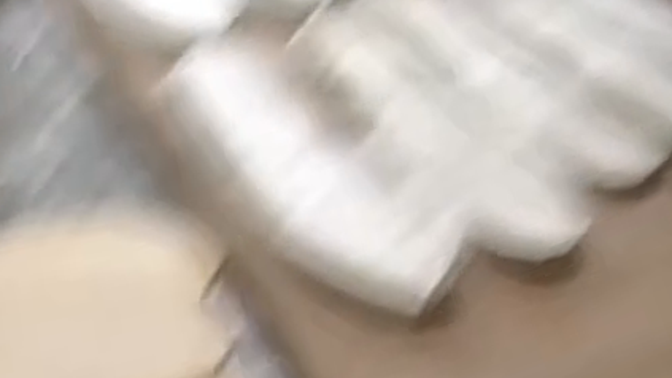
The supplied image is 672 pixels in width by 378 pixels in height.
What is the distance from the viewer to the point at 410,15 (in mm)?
786

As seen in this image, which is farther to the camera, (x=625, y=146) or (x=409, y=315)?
(x=625, y=146)

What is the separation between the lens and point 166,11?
0.751 m

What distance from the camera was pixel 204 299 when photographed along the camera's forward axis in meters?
0.576

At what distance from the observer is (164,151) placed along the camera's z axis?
2.145 feet

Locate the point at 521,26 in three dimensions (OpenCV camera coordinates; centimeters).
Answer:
(14.7, -12.9, 78.4)

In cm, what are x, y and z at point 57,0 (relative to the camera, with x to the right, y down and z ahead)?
(-21.8, -14.9, 78.9)

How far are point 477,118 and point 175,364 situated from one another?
0.904 ft

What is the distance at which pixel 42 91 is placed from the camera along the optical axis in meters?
0.741

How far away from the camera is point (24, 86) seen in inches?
29.43

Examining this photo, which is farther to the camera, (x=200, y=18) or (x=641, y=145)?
(x=200, y=18)

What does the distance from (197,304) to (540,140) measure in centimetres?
25.8

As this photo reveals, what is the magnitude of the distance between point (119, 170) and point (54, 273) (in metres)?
0.091

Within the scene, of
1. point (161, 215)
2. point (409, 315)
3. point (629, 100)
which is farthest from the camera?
point (629, 100)

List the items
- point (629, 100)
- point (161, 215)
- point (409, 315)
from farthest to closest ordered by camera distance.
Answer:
point (629, 100)
point (161, 215)
point (409, 315)

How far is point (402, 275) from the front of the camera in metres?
0.577

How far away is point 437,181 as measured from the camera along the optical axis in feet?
2.099

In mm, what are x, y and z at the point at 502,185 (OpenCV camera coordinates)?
(106, -3, 637)

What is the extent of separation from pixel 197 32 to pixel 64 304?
245 mm

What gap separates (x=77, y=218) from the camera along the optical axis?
2.044 feet

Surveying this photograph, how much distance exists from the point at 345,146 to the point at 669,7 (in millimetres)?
336

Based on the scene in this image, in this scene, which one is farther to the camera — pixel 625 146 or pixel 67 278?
pixel 625 146

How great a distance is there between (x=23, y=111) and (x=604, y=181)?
0.409m
